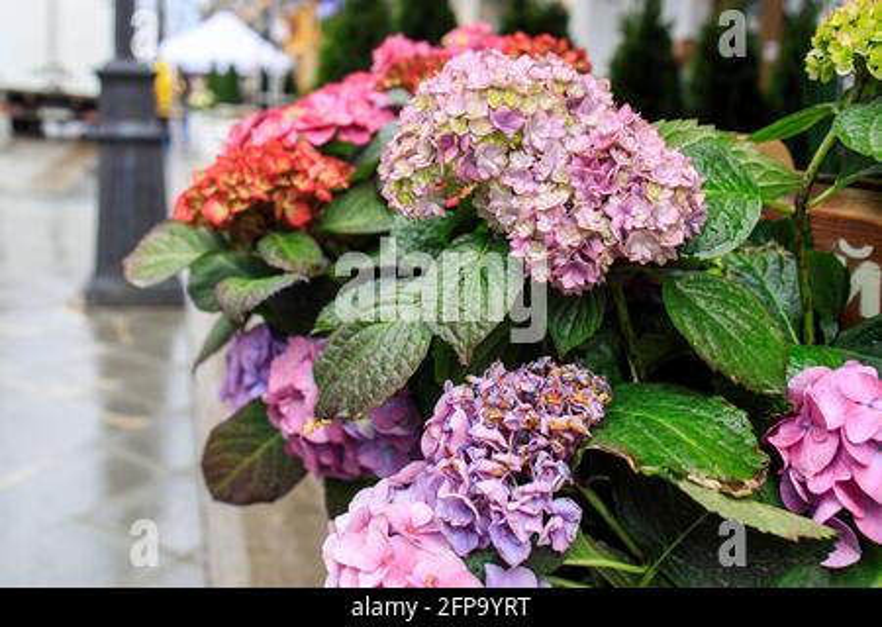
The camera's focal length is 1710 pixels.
End to end, the hydrangea flower cluster at (545, 165) spans about 21 cm.
Between the flower stem at (806, 222) and the green leaf with brown edge at (683, 437), the one closer to the camera is the green leaf with brown edge.
Of the hydrangea flower cluster at (545, 165) and the red hydrangea flower at (263, 185), the camera is closer to the hydrangea flower cluster.
The overall length of the red hydrangea flower at (263, 185) works out to 16 cm.
